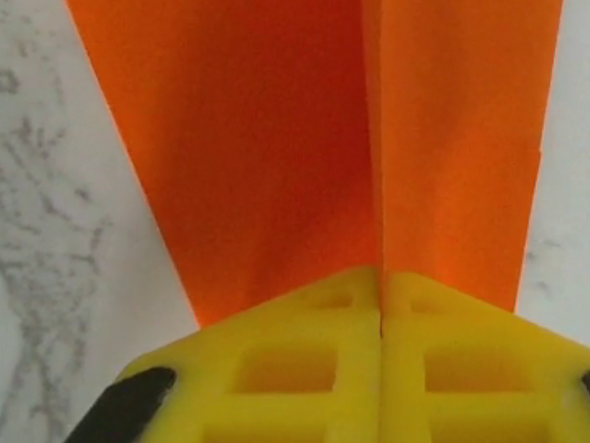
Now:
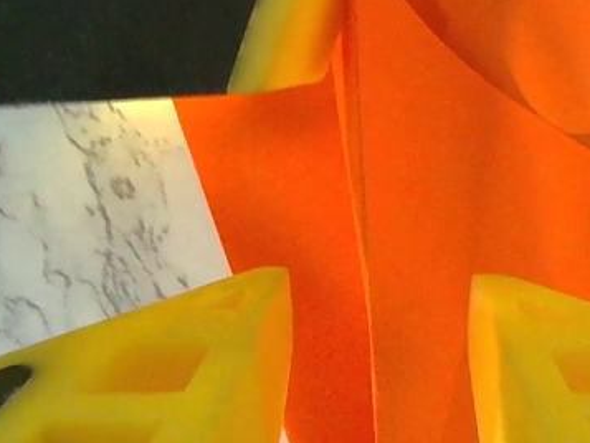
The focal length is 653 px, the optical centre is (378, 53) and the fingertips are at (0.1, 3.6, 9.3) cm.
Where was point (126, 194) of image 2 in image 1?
[6, 87]
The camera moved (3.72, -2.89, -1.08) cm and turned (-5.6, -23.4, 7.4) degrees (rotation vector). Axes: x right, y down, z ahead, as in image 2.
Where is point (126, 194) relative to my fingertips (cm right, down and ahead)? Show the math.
Match in image 1: (6, 87)
Lens distortion: small
Without the rotation = (6, 87) rotated by (5.6, 23.4, -7.4) degrees = (309, 48)
Shift in x = 309 − 126 = 183 px
Pixels from centre = 309 − 378 = -69 px
Depth = (focal length × move right − pixels from centre × move ahead) ÷ shift = (653 × 3.72 − (-69) × (-1.08)) ÷ 183 = (2429.16 − 74.52) ÷ 183 = 2354.64 ÷ 183 = 12.9 cm
Right of the camera = (x − centre x) × depth ÷ focal length = (126 − 378) × 12.9 ÷ 653 = -5.0 cm
Down from the camera = (y − centre y) × depth ÷ focal length = (194 − 53) × 12.9 ÷ 653 = 2.8 cm
From the fingertips = (right, down, depth) − fingertips = (-5.0, 2.8, 12.9) − (0.1, 3.6, 9.3) = (-5.1, -0.8, 3.6) cm
Would closing now pinch that exact spot? no
